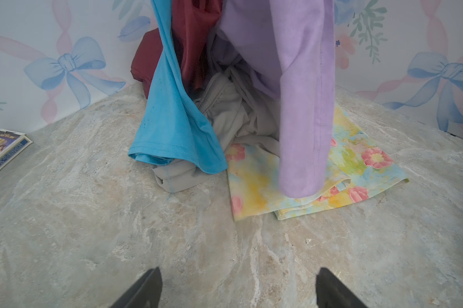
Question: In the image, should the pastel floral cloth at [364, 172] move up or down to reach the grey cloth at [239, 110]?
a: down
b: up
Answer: b

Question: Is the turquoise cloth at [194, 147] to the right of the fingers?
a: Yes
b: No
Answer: b

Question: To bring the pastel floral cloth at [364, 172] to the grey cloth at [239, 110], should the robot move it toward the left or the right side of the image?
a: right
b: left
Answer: b

